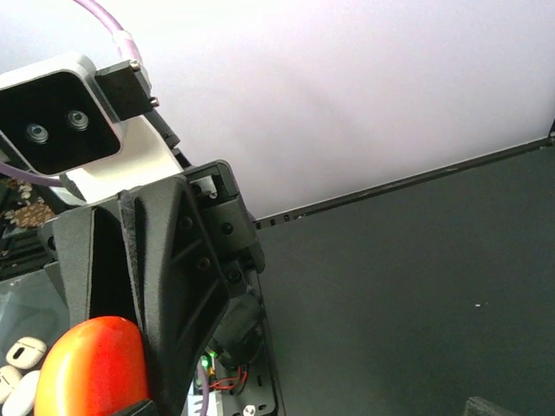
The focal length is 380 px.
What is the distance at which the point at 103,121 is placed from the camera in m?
0.166

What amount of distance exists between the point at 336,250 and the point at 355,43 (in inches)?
13.64

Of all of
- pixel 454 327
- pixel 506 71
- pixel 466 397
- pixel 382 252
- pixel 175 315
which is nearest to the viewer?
pixel 175 315

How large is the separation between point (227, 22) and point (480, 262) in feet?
1.764

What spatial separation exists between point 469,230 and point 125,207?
2.029 ft

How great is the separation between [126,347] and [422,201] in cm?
66.9

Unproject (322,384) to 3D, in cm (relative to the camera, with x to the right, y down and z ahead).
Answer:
(6.1, 24.0, 50.4)

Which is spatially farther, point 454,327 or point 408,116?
point 408,116

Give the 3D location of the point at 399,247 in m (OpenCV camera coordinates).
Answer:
(0.212, 0.068, 0.637)

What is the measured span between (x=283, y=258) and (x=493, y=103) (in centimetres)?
52.4

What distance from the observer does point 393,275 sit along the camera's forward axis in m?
0.601

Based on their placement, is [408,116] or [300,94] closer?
[300,94]

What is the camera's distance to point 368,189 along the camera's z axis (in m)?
0.779

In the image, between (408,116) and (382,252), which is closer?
(382,252)

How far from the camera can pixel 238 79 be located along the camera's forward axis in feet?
1.995

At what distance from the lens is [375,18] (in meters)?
0.578

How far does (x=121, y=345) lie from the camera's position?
0.387ft

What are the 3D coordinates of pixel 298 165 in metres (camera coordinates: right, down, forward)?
(0.044, -0.084, 0.747)

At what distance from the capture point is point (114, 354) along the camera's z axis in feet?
0.375

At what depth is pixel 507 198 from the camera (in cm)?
66.6

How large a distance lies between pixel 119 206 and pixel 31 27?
49.5 centimetres

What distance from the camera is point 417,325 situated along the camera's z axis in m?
0.534

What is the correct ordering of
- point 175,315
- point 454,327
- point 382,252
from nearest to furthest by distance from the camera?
point 175,315 < point 454,327 < point 382,252
